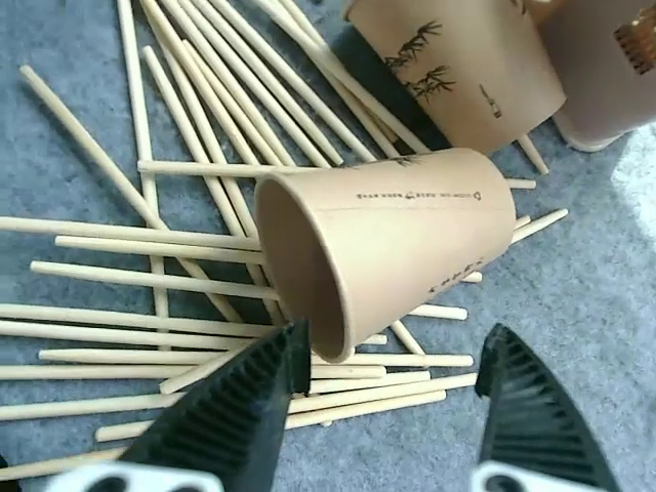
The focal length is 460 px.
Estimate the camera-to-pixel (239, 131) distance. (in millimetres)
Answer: 215 mm
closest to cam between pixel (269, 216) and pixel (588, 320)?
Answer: pixel (269, 216)
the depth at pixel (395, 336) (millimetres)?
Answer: 228 mm
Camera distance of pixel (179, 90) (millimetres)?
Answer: 215 mm
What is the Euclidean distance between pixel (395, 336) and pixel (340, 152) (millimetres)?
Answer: 95 mm
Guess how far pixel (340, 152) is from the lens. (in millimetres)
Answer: 228 mm
